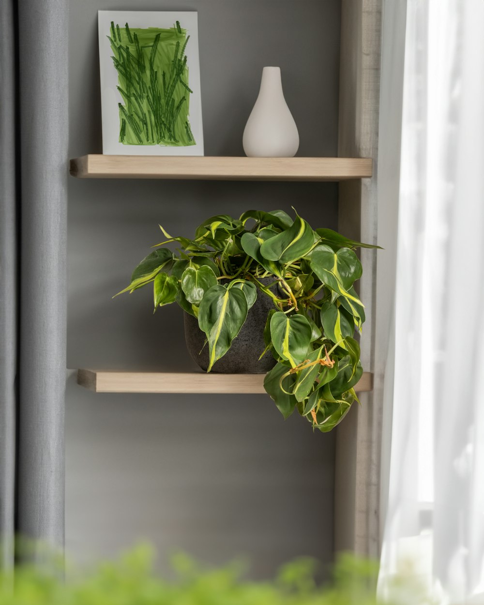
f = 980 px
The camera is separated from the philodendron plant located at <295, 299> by 168 centimeters.
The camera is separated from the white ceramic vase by 180 centimeters.
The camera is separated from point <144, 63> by 190 centimeters.
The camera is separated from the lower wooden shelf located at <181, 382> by 173 centimeters.
